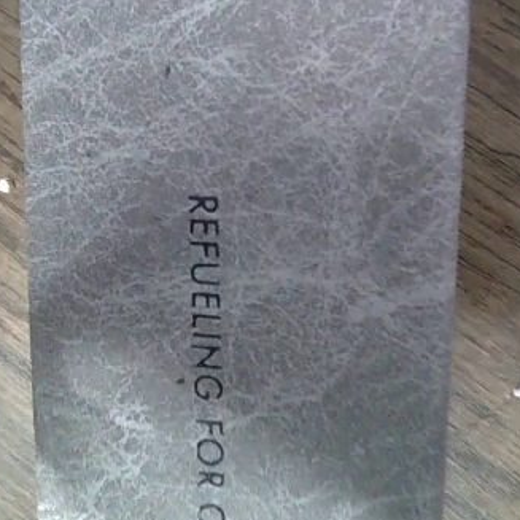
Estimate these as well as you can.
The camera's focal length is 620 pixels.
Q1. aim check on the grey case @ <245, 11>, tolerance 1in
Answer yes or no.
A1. no

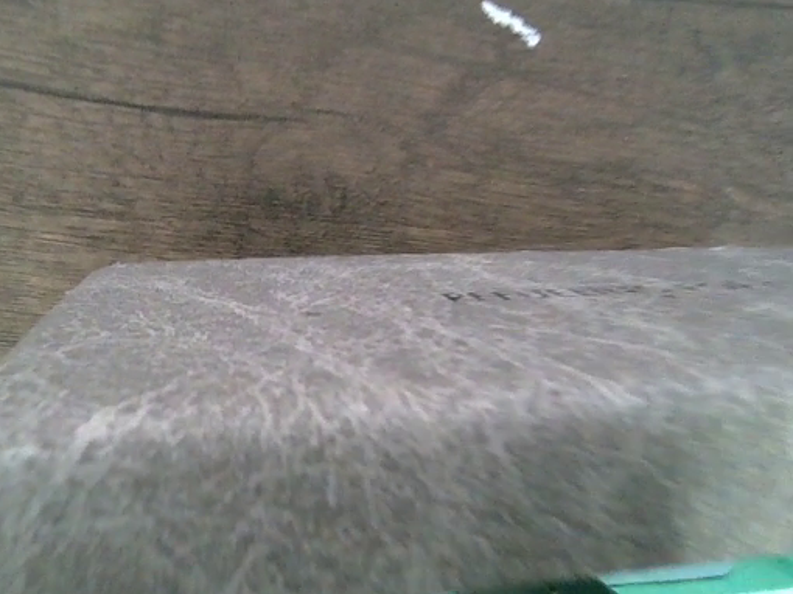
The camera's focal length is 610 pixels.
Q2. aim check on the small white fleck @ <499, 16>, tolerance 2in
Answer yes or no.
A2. no

